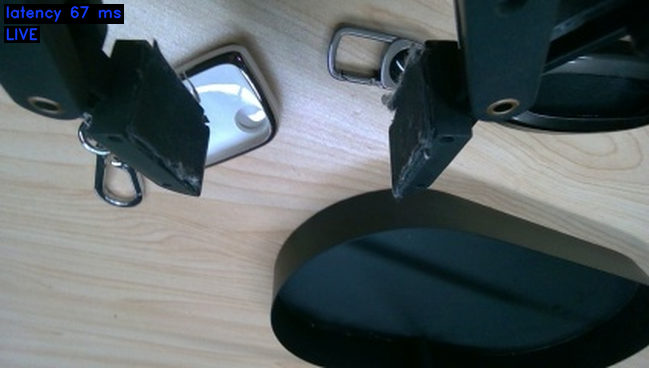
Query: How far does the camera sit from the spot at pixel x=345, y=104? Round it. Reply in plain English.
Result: Maybe 15 centimeters.
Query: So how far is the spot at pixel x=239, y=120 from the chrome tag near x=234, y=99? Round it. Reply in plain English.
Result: Somewhere around 1 centimeter.
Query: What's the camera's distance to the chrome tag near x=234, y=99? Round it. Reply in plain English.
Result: Approximately 13 centimeters.
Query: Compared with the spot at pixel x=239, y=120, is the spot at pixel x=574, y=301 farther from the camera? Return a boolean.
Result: True
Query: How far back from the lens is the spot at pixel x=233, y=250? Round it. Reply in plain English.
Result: 20 centimeters from the camera.
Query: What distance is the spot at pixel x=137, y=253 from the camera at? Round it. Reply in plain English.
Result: 20 centimeters, roughly.
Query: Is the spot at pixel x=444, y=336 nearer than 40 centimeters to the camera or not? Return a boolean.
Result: True
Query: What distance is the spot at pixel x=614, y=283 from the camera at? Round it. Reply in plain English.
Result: Its depth is about 25 centimeters.
